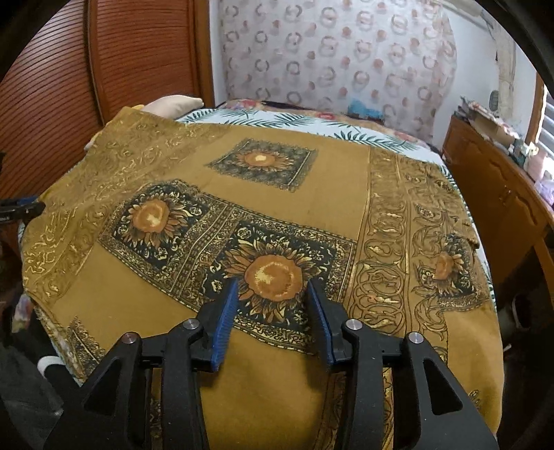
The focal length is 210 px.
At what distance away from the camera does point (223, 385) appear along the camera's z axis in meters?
0.08

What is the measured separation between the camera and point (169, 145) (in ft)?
0.88

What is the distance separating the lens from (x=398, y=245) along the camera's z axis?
14.2 cm

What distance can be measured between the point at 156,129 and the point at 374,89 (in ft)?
6.39

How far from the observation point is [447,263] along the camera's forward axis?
0.12 meters

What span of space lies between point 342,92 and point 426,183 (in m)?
1.91

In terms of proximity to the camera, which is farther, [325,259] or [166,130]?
[166,130]

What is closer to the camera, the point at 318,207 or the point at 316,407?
the point at 316,407

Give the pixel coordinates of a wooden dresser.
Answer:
[499,194]

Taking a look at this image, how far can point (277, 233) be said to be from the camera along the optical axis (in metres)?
0.15

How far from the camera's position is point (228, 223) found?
0.15 m

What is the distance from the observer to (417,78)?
3.845ft

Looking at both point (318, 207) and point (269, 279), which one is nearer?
point (269, 279)

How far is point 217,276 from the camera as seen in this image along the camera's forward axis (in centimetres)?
12.5

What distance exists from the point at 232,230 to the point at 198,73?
1.42 meters

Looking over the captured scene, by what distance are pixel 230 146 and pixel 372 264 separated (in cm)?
20.9

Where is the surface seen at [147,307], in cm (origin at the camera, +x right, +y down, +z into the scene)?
(-7.5, 4.7, 10.7)

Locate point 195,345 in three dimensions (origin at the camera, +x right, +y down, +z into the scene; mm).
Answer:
(-28, 43, 67)
